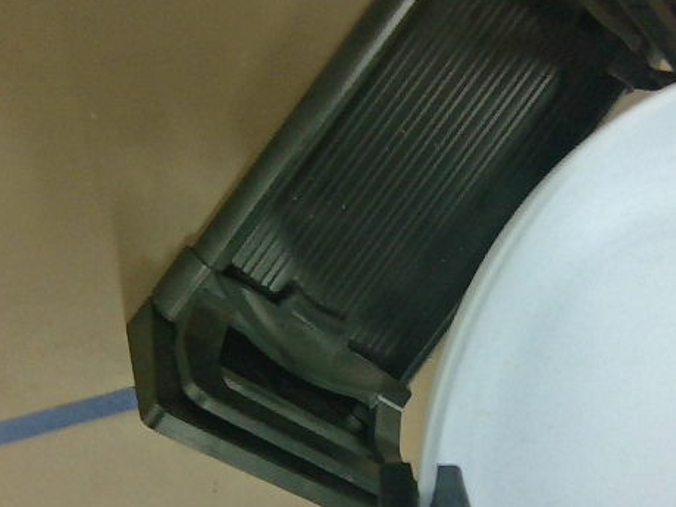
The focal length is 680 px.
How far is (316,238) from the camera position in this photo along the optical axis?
269 millimetres

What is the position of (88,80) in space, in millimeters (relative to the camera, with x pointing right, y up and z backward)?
(-86, 60, -240)

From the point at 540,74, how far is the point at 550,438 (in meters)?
0.160

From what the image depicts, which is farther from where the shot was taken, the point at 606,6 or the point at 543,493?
the point at 606,6

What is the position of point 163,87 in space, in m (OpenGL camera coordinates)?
(-0.063, 0.060, -0.249)

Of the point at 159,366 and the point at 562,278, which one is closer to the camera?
the point at 562,278

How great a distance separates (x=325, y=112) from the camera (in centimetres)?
25.3

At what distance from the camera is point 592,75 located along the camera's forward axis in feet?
0.935

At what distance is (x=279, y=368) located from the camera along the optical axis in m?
0.265

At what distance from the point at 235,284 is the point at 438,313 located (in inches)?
3.64

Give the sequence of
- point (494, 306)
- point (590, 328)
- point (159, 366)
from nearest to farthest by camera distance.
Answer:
point (494, 306), point (590, 328), point (159, 366)

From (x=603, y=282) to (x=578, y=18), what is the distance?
0.145 metres

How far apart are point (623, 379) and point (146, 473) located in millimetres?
199

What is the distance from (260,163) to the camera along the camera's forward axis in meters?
0.259

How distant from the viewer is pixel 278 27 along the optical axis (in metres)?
0.256

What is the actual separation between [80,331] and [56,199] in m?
0.051

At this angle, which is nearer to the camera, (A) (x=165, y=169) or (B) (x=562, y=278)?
(B) (x=562, y=278)

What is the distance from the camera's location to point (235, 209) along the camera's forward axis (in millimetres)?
257

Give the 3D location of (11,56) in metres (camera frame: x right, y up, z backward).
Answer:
(-0.108, 0.065, -0.231)

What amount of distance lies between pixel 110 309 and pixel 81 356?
0.022m

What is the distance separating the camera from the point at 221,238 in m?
0.255

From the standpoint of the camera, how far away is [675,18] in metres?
0.231

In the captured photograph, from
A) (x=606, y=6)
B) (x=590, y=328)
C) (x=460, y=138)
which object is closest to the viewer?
(x=590, y=328)
